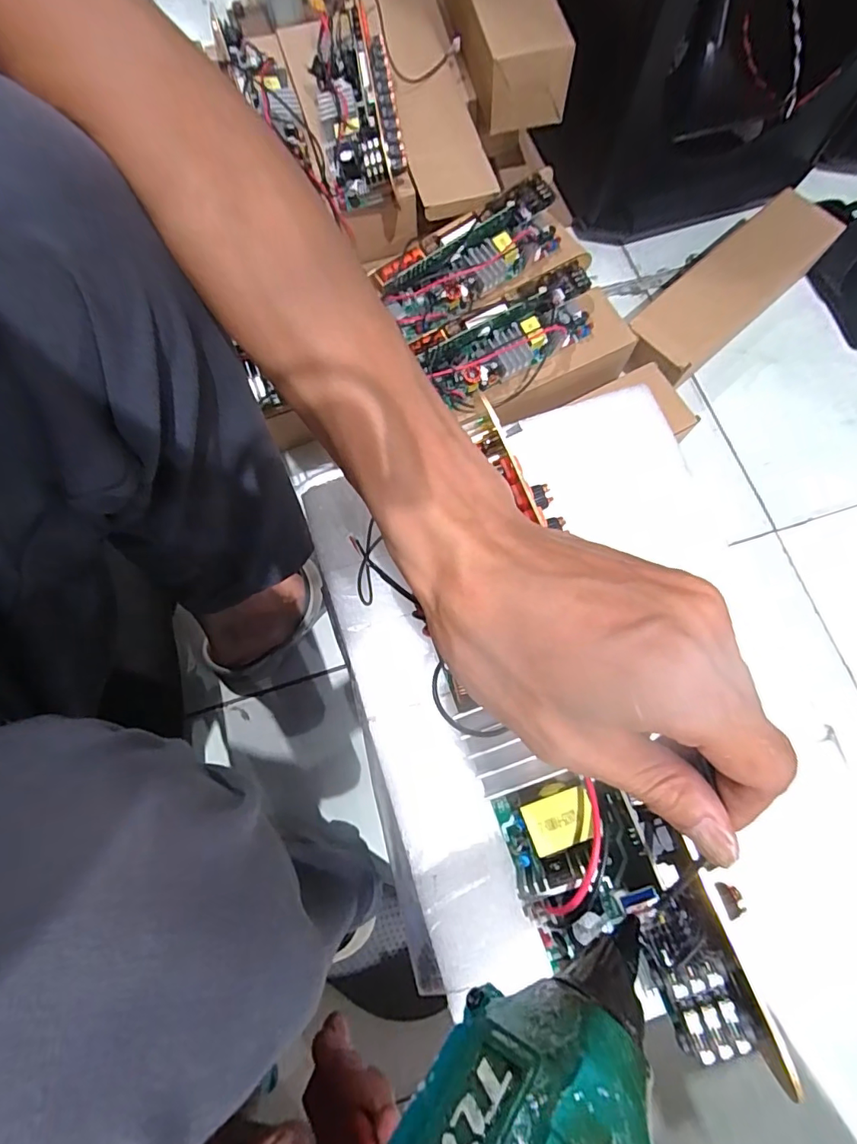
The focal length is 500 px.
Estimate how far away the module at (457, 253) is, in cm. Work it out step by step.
Endpoints: (388, 310), (555, 194)
Actual size: about 24.4 cm
Size in the image = sqrt((555 - 388)^2 + (310 - 194)^2) = 203 px
Distance from the camera = focal length * actual size / size in the image = 500 * 24.4 / 203 = 60.1 cm
